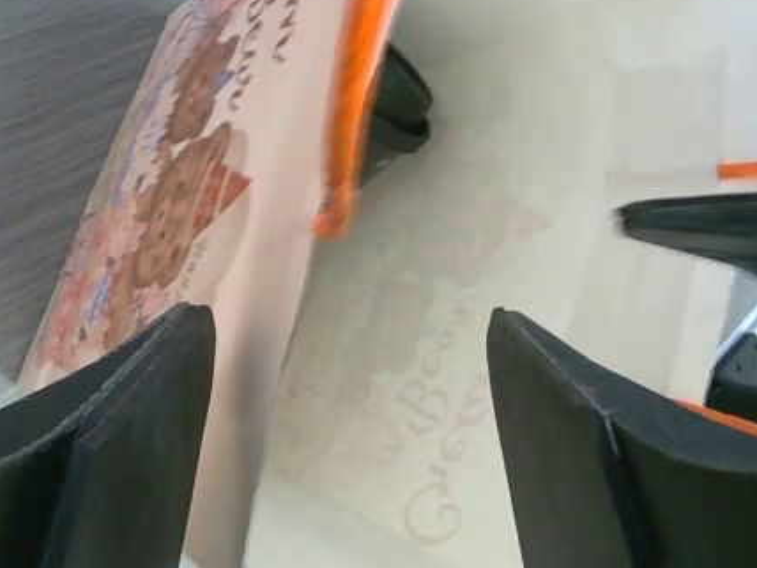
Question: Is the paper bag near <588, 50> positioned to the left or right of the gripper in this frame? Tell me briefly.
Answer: From what I can see, right.

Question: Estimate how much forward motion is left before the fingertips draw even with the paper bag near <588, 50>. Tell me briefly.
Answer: 5 in.

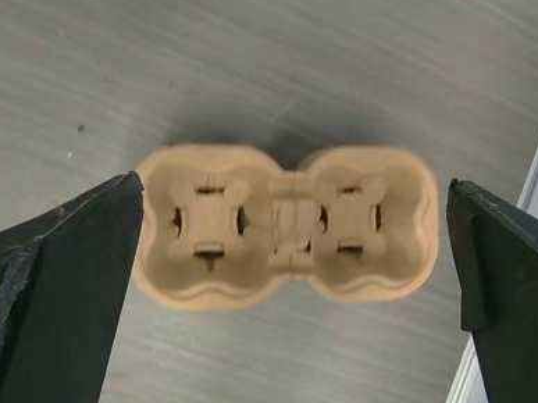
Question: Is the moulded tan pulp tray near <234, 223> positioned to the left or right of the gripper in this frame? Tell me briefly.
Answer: From what I can see, left.

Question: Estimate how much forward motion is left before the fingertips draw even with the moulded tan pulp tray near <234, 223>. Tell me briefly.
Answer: 5 in.

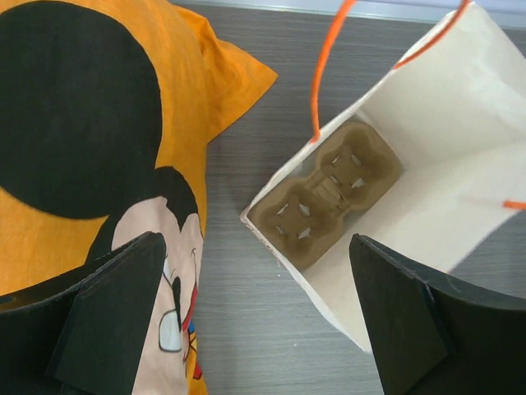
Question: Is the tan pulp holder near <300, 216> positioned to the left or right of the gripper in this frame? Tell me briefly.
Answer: From what I can see, right.

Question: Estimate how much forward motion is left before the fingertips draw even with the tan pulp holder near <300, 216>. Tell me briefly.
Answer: 8 in.

